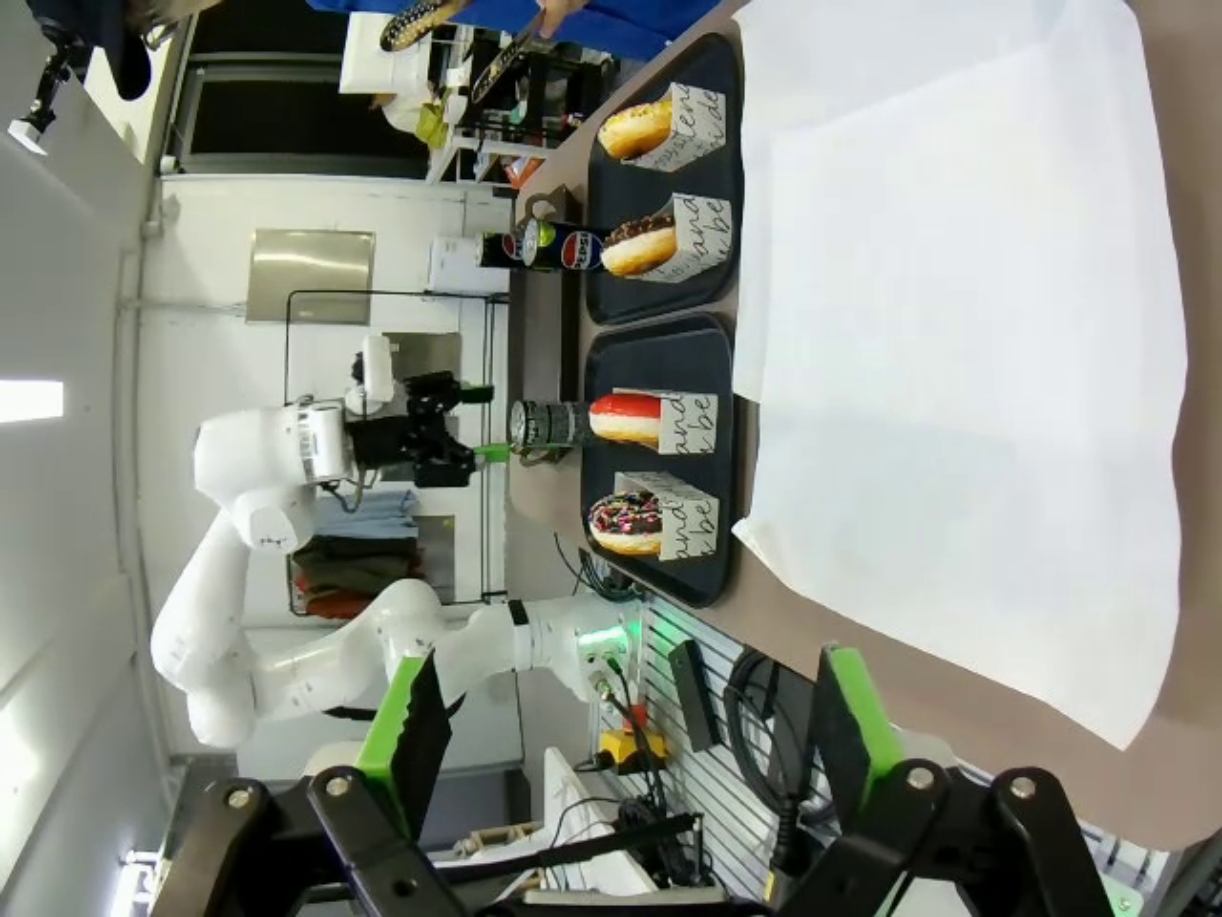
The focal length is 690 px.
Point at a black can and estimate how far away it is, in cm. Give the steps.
Location: (554, 247)
Opposite edges: (560, 269), (566, 223)
Apparent size = √((566 - 560)² + (269 - 223)²) = 46 px
True size ≈ 5.1 cm
Distance = focal length · true size / apparent size = 690 · 5.1 / 46 = 76.5 cm
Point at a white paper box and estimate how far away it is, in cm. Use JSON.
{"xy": [690, 511], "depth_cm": 58.0}
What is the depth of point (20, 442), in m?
2.276
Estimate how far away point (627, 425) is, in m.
0.599
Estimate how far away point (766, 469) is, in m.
0.487
